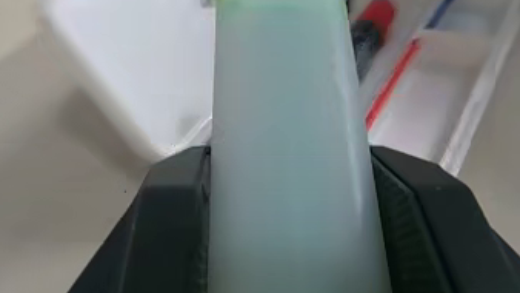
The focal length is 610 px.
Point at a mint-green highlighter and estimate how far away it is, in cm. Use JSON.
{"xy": [286, 198], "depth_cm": 8.4}
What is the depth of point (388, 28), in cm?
30.8
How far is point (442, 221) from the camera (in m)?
0.070
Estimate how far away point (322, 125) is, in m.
0.091
